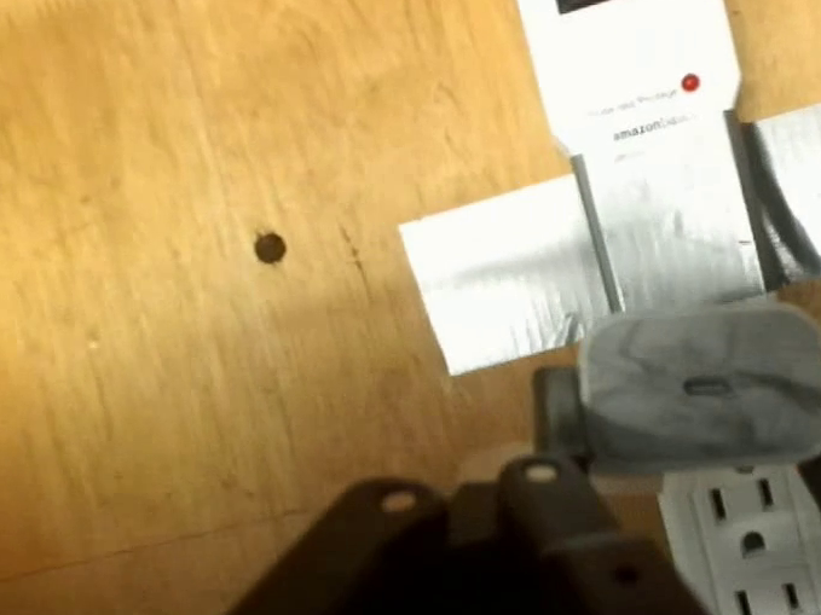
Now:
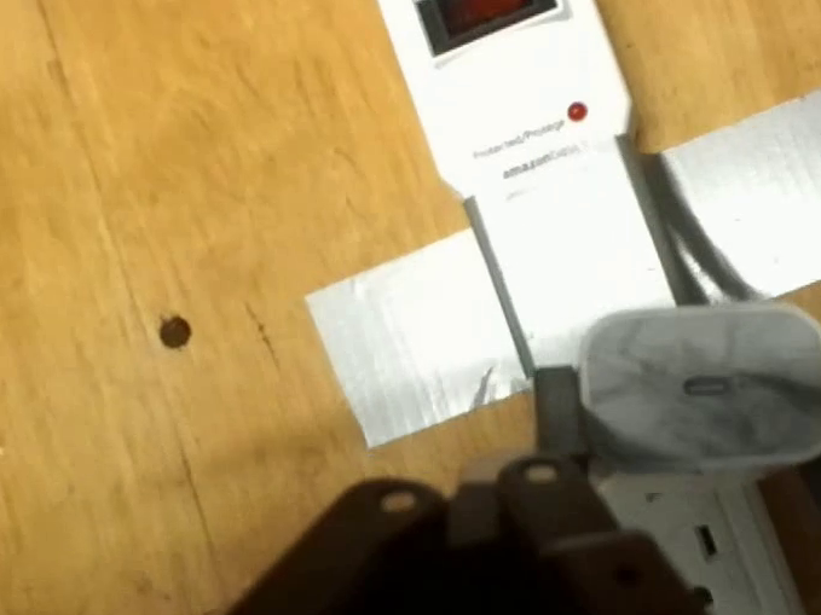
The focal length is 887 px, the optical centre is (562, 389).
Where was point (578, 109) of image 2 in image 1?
[691, 80]
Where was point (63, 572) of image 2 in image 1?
[152, 462]
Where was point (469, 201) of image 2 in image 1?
[577, 158]
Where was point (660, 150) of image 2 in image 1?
[755, 120]
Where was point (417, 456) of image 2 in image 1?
[496, 387]
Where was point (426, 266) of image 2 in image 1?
[517, 208]
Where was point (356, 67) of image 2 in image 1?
[464, 3]
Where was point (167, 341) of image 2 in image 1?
[262, 255]
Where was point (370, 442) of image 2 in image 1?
[452, 370]
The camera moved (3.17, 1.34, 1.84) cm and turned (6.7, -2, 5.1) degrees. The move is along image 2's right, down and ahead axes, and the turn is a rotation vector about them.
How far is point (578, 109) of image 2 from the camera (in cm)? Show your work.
Same point in image 1: (691, 80)
Lens distortion: small
Without the rotation = (691, 80) rotated by (-6.7, 2, -5.1) degrees = (695, 180)
Disparity in x = 695 - 578 = 117 px
Pixels from centre = 695 - 562 = 133 px
Depth = (focal length × move right - pixels from centre × move ahead) / disparity = (887 × 3.17 - 133 × 1.84) / 117 = (2811.79 - 244.72) / 117 = 2567.07 / 117 = 21.9 cm
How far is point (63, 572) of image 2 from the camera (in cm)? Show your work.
Same point in image 1: (152, 462)
Lens distortion: small
Without the rotation = (152, 462) rotated by (-6.7, 2, -5.1) degrees = (194, 601)
Disparity in x = 194 - 63 = 131 px
Pixels from centre = 194 - 562 = -368 px
Depth = (focal length × move right - pixels from centre × move ahead) / disparity = (887 × 3.17 - (-368) × 1.84) / 131 = (2811.79 - (-677.12)) / 131 = 3488.91 / 131 = 26.6 cm
